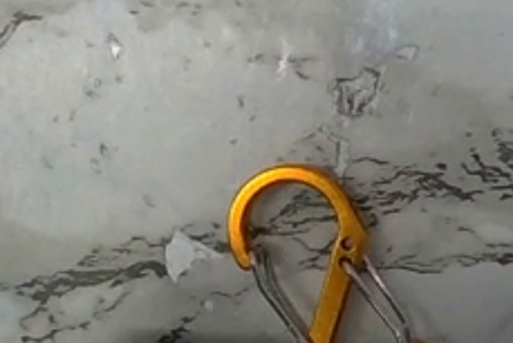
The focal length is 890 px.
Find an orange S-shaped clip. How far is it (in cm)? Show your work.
Position in the image: (352, 270)
Edge pixels: (289, 326), (380, 278)
Apparent size = √((380 − 289)² + (326 − 278)²) = 103 px
True size ≈ 1.9 cm
Depth = focal length × true size ÷ apparent size = 890 × 1.9 ÷ 103 = 16.4 cm
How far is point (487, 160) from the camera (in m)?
0.145
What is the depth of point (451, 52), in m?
0.143
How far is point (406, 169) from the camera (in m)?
0.148
